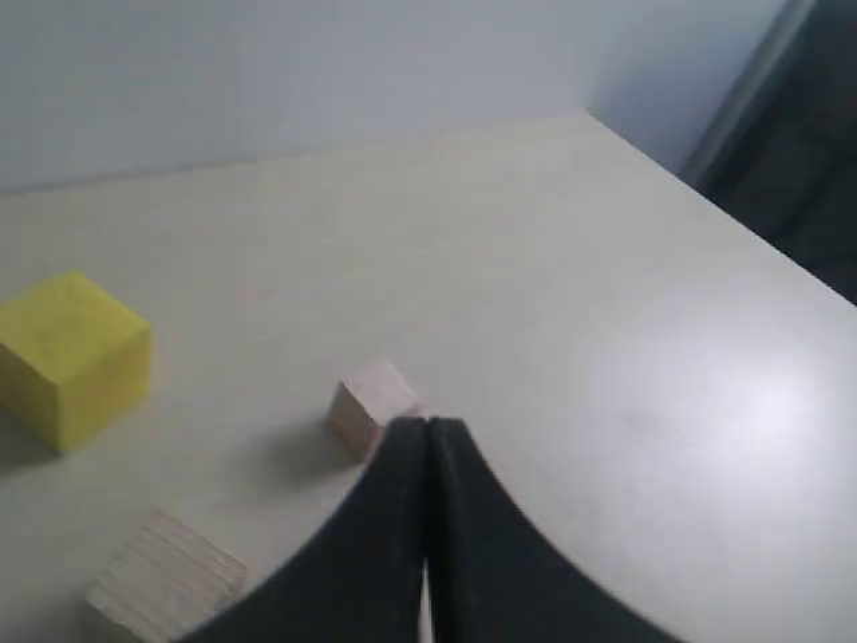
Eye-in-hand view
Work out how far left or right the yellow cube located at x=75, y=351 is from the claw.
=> Left: 18.1cm.
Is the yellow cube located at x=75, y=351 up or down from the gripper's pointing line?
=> Down.
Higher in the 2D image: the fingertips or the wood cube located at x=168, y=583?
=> The fingertips.
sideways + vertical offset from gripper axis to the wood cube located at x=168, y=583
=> Left: 11.3cm and down: 14.6cm.
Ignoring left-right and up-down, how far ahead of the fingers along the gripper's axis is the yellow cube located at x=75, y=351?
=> Approx. 20.8cm.
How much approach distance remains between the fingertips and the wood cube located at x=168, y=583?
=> Approx. 12.4cm.
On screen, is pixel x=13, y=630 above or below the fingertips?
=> Below.
